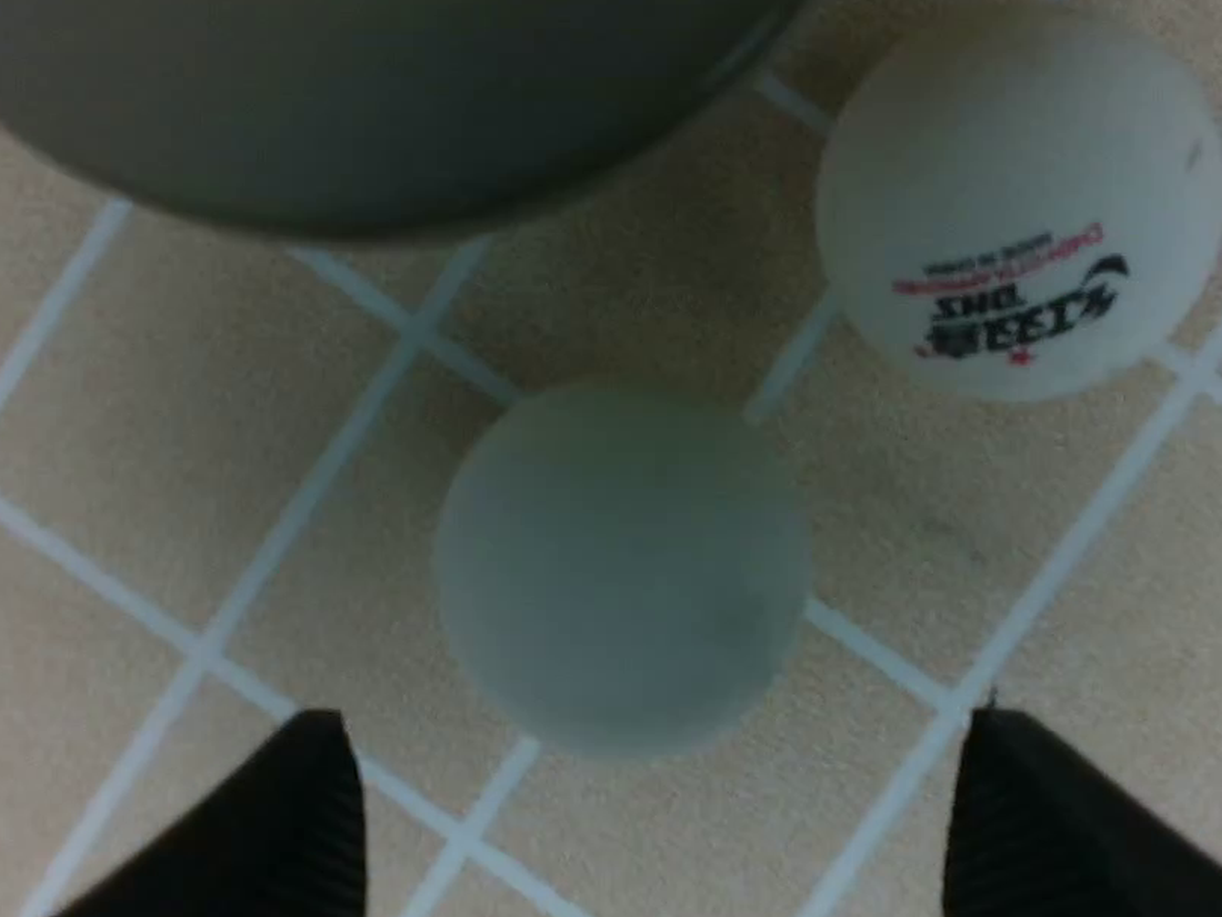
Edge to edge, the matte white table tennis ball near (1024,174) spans 4 centimeters.
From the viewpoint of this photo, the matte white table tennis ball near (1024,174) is 12 centimeters away.
